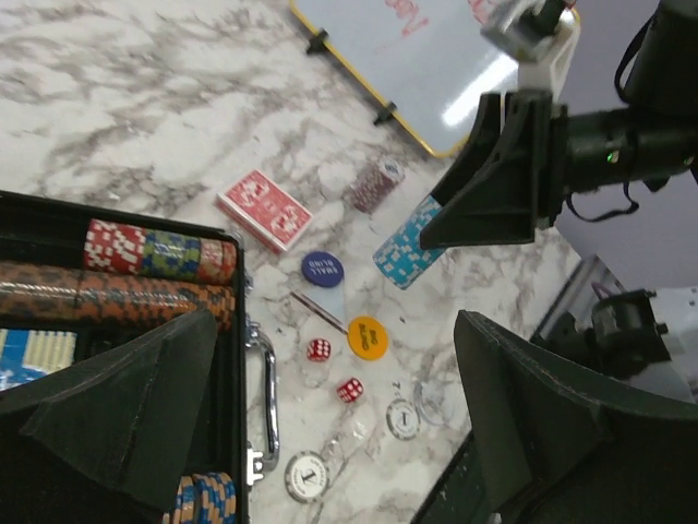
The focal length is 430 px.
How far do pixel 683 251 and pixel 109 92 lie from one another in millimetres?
869

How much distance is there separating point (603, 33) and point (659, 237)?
1.135ft

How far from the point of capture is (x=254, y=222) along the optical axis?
17.07 inches

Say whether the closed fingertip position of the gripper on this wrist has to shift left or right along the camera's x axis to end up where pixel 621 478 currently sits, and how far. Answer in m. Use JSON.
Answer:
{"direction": "right", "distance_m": 0.044}

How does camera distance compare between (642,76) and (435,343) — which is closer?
(642,76)

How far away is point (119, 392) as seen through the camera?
0.087 metres

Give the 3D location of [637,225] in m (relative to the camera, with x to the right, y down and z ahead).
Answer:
(0.493, -0.072, 0.733)

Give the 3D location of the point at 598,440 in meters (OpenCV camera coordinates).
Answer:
(0.037, 0.026, 0.063)

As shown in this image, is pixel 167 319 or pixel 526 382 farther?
pixel 167 319

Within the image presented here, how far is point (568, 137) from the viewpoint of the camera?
29.4 cm

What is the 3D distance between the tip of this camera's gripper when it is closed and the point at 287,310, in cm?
28.3

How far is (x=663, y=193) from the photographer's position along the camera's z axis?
27.21 inches

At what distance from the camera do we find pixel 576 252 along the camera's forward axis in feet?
2.587

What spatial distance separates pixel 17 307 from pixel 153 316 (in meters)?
0.082

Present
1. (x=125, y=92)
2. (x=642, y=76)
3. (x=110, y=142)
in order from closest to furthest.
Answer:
(x=642, y=76) < (x=110, y=142) < (x=125, y=92)

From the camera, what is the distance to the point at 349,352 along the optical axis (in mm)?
438

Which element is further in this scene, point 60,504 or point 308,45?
point 308,45

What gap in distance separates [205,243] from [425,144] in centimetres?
40.6

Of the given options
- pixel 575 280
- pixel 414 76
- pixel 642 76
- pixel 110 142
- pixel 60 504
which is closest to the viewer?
pixel 60 504

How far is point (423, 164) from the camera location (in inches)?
26.32

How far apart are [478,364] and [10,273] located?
0.306m

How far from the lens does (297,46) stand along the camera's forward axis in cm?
65.0

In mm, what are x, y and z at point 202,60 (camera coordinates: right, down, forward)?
(-188, -259, 531)

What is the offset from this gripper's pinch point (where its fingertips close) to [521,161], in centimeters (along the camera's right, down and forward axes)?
(12.2, -9.1, 14.1)

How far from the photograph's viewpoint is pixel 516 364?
9.4 centimetres

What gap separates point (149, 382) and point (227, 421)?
0.801ft

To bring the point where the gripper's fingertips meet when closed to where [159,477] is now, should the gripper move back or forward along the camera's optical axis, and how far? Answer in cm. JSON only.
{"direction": "back", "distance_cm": 4.4}
